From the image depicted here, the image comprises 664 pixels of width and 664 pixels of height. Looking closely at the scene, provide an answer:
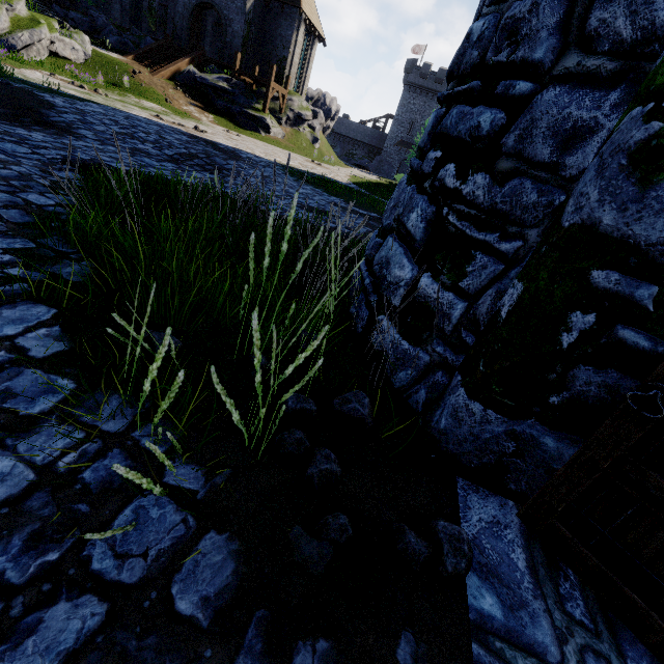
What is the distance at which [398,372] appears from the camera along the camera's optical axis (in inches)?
113

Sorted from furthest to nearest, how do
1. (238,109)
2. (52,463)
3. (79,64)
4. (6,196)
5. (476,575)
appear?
(238,109)
(79,64)
(6,196)
(476,575)
(52,463)

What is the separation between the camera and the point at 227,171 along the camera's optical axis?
9.45 metres

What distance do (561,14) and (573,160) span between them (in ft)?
3.31

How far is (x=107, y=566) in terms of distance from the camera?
1239mm

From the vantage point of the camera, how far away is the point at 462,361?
2363 mm

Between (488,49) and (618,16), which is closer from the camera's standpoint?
(618,16)

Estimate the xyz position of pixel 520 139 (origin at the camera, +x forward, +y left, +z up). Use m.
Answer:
(2.26, -1.28, 1.31)

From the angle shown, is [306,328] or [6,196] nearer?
[306,328]

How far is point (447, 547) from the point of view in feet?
5.41

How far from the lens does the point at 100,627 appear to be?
1.10 metres

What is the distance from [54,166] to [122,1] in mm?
41042

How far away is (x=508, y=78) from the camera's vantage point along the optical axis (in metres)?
2.45

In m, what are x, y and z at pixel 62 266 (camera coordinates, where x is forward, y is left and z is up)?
(2.85, 2.31, 0.57)

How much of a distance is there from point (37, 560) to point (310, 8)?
41073mm

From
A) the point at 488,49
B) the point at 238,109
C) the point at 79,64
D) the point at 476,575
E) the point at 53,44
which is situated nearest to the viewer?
the point at 476,575

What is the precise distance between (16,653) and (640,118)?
2948 millimetres

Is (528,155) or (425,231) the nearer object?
(528,155)

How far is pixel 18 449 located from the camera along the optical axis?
4.89ft

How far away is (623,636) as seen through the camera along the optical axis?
1.63 m

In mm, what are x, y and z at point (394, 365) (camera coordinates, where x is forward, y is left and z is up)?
(2930, -554, -298)

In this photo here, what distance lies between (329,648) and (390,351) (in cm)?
205

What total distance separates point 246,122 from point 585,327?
97.6ft
